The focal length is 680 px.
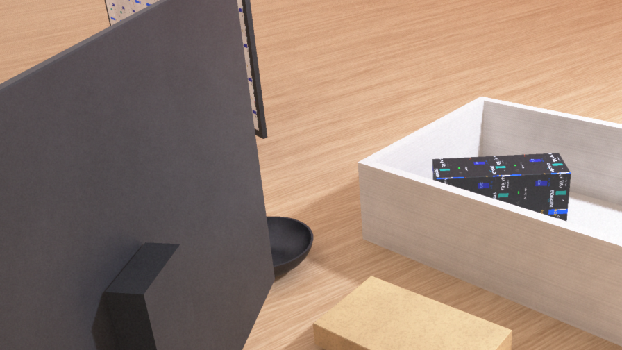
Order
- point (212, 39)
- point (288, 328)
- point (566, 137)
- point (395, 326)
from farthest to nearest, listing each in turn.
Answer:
point (566, 137) > point (288, 328) > point (395, 326) > point (212, 39)

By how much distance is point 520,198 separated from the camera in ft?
2.923

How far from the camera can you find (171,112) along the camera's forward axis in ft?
1.588

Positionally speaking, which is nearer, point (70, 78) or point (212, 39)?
point (70, 78)

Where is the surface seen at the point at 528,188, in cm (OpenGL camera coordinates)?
(28.4, -1.8, -88.4)

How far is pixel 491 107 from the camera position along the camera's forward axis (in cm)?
106.7

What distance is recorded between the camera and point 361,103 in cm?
145.6

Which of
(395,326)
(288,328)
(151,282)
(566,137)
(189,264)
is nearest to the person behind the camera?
(151,282)

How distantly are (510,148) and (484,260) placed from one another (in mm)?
316

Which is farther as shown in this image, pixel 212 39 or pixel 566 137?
pixel 566 137

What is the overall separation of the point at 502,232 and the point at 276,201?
41.6cm

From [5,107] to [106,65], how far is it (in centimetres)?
9.3

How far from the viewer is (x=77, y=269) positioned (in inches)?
14.69

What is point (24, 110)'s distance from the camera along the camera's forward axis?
0.327 meters

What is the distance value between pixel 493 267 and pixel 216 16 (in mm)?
451

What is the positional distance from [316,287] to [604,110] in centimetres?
75.6

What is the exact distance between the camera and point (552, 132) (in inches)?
39.64

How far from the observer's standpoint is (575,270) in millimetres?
724

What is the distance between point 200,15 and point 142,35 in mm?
101

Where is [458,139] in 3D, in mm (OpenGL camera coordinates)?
(228, 54, -1048)

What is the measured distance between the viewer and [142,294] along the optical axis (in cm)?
39.3

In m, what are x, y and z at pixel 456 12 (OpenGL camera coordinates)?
(0.456, 0.511, -2.124)

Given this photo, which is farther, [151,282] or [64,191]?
[151,282]
